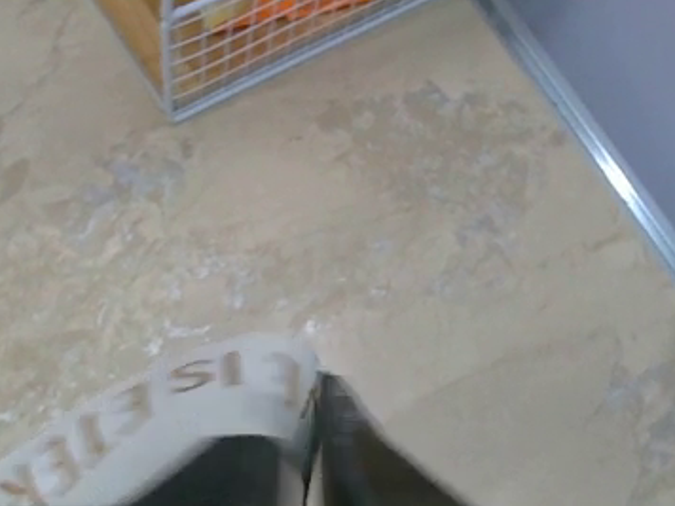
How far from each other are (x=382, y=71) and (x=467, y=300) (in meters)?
0.135

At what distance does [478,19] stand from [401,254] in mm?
156

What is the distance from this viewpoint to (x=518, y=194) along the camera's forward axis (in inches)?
15.88

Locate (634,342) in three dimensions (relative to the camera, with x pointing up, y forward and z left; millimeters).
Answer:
(-46, 385, -152)

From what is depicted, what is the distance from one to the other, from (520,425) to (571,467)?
0.031m

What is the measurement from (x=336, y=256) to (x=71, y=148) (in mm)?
141

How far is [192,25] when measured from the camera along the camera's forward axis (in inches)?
13.13

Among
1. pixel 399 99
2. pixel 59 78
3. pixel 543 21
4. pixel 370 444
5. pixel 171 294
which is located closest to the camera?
pixel 370 444

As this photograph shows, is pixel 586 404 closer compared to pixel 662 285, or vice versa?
pixel 586 404

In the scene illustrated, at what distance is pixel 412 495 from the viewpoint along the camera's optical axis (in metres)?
0.085

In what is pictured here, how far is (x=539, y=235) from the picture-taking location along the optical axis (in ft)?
1.302

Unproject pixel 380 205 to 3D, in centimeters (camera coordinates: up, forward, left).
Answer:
(2.4, 38.5, -2.1)

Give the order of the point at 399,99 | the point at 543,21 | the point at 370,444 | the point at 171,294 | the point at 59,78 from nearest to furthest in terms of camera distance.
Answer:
the point at 370,444 < the point at 171,294 < the point at 59,78 < the point at 399,99 < the point at 543,21

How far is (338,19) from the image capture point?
0.405m

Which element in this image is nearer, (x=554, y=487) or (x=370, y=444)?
(x=370, y=444)

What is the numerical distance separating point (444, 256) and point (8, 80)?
0.774 feet

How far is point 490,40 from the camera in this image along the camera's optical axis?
0.436 meters

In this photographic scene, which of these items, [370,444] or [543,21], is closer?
[370,444]

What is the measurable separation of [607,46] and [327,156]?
0.575 feet

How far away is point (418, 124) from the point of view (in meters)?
0.406

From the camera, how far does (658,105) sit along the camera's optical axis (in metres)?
0.419

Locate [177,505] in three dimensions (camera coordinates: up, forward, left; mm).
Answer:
(-28, 80, 18)

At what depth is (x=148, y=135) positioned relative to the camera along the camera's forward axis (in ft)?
1.228
